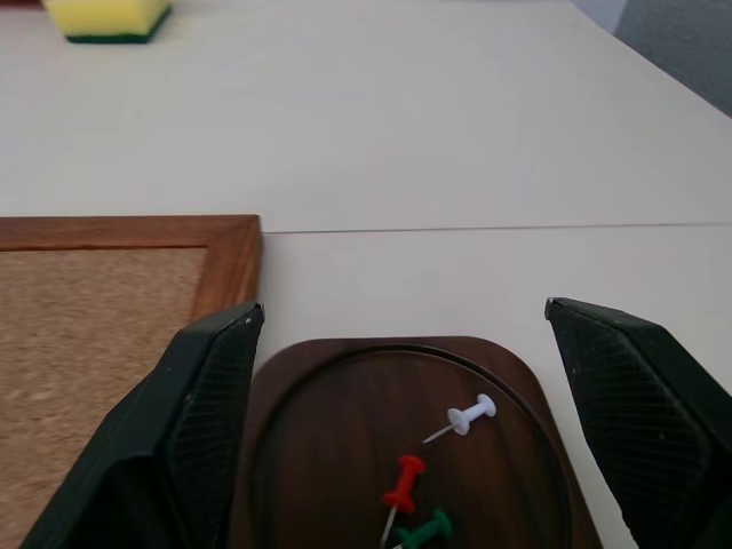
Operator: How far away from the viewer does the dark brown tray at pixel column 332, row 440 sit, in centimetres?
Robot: The camera is 13.0 cm from the dark brown tray at pixel column 332, row 440.
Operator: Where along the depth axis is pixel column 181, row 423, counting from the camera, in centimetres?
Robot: The camera is 6.0 cm from pixel column 181, row 423.
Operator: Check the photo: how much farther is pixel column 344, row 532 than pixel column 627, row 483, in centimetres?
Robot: Looks like 4.0 cm.
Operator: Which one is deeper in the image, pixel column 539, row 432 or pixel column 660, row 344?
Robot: Looks like pixel column 539, row 432.
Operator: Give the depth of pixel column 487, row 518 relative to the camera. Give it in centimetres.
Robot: Close to 11.7 cm.
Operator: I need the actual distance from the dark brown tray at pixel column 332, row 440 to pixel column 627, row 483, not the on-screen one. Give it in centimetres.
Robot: It comes to 7.8 cm.
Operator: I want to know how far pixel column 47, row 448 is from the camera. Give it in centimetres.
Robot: It's roughly 12.2 cm from the lens.
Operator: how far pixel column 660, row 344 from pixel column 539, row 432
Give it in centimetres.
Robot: That's roughly 7.3 cm.
